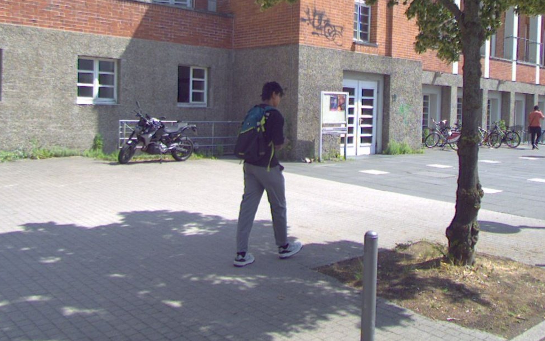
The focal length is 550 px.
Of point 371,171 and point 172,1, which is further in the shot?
point 172,1

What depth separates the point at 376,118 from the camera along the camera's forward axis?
58.3ft

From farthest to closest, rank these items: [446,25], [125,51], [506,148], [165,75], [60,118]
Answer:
[506,148]
[165,75]
[125,51]
[60,118]
[446,25]

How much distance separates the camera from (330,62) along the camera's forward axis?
15515 millimetres

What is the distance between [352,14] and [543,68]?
745 inches

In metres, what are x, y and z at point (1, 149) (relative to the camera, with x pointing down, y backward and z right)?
(-0.46, -12.57, -6.19)

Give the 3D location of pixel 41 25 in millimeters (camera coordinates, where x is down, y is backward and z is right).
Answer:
(-3330, -12919, -5524)

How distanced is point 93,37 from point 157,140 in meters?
3.29

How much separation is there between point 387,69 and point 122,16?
27.2 feet

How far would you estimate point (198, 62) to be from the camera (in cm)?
1597

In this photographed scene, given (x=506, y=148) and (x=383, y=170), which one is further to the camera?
(x=506, y=148)

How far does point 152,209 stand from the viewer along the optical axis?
7.68 metres

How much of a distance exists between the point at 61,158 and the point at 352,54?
28.2 feet

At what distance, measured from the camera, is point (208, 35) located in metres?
16.2

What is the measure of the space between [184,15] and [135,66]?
219 cm

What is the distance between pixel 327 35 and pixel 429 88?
979 centimetres

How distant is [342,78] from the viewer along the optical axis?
1597 centimetres

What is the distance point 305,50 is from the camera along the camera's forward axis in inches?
584

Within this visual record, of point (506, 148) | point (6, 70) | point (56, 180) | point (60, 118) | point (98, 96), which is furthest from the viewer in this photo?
point (506, 148)

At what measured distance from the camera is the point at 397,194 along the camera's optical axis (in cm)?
989

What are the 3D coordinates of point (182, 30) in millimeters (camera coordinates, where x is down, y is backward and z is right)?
(-3869, -15527, -2601)

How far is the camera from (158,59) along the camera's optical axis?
1509cm

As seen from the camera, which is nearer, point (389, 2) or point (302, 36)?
point (389, 2)
